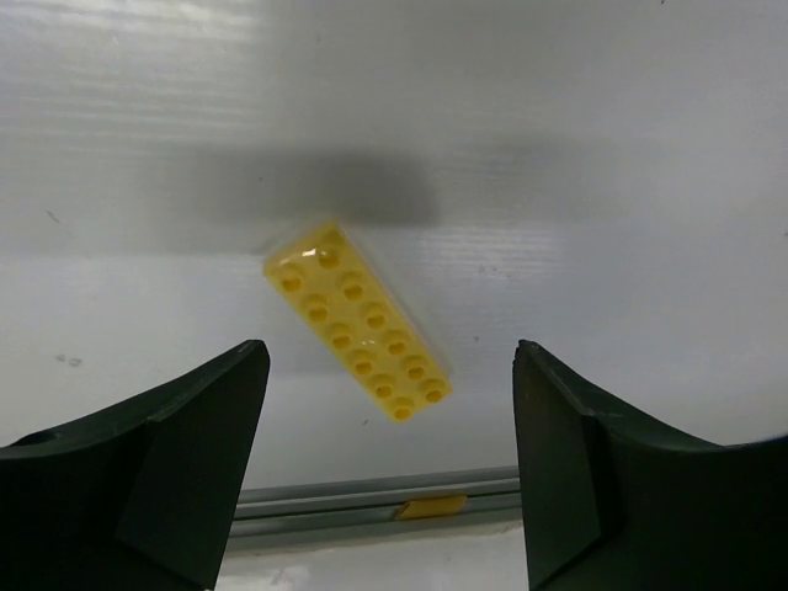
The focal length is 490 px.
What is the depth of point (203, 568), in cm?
10.6
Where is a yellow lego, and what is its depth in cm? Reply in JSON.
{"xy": [318, 273], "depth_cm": 17.8}
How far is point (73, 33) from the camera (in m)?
0.137
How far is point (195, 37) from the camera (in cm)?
14.2
